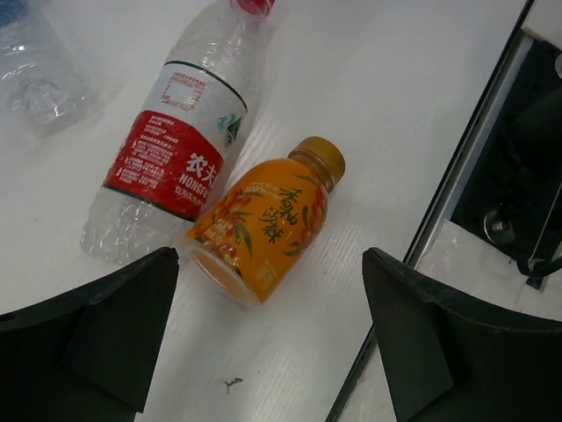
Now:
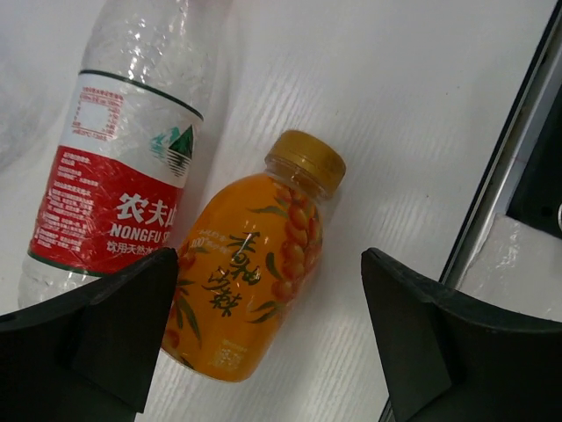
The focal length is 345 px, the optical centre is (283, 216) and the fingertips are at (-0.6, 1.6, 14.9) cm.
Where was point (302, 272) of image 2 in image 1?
[316, 231]
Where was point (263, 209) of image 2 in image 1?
[304, 177]
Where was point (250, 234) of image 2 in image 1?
[295, 190]
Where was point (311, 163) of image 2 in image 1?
[329, 158]
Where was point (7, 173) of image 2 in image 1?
[63, 133]
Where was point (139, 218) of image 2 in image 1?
[199, 174]
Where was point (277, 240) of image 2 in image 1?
[311, 199]
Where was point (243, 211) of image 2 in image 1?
[290, 175]
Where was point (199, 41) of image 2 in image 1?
[256, 60]
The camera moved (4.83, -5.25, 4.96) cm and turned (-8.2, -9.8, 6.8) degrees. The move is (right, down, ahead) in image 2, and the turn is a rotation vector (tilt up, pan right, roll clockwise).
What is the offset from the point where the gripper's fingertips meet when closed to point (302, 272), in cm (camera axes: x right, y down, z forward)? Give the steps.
In image 1: (316, 231)
Lens distortion: small
Corrected for the turn = (316, 231) rotated by (8.2, 9.8, -6.8) degrees = (376, 173)
Parallax in y = 173 - 272 = -99 px
Pixels from centre = 173 - 216 = -43 px
Depth = (focal length * move down - pixels from centre * move ahead) / parallax = (345 * (-5.25) - (-43) * 4.96) / (-99) = (-1811.25 - (-213.28)) / (-99) = -1597.97 / (-99) = 16.1 cm
Right of the camera = (x - centre x) * depth / focal length = (302 - 283) * 16.1 / 345 = 0.9 cm
Down from the camera = (y - centre y) * depth / focal length = (272 - 216) * 16.1 / 345 = 2.6 cm
From the fingertips = (right, down, depth) - fingertips = (0.9, 2.6, 16.1) - (-0.6, 1.6, 14.9) = (1.5, 1.0, 1.2) cm
Between the fingers? maybe
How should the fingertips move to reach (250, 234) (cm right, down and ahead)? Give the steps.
In image 1: (295, 190)
Lens distortion: small
Corrected for the turn = (295, 190) rotated by (8.2, 9.8, -6.8) degrees = (350, 133)
Parallax in y = 133 - 234 = -101 px
Pixels from centre = 133 - 216 = -83 px
Depth = (focal length * move down - pixels from centre * move ahead) / parallax = (345 * (-5.25) - (-83) * 4.96) / (-101) = (-1811.25 - (-411.68)) / (-101) = -1399.57 / (-101) = 13.9 cm
Right of the camera = (x - centre x) * depth / focal length = (250 - 283) * 13.9 / 345 = -1.3 cm
Down from the camera = (y - centre y) * depth / focal length = (234 - 216) * 13.9 / 345 = 0.7 cm
From the fingertips = (right, down, depth) - fingertips = (-1.3, 0.7, 13.9) - (-0.6, 1.6, 14.9) = (-0.7, -0.9, -1.0) cm
Between the fingers? maybe
